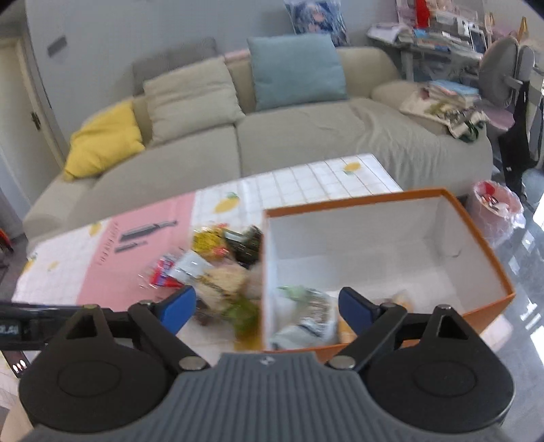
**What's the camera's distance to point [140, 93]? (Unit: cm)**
112.3

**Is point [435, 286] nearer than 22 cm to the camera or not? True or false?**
False

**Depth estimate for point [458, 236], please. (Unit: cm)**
30.6

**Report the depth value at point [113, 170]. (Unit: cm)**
96.3

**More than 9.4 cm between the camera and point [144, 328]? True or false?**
False

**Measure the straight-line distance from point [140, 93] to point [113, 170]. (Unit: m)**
0.508

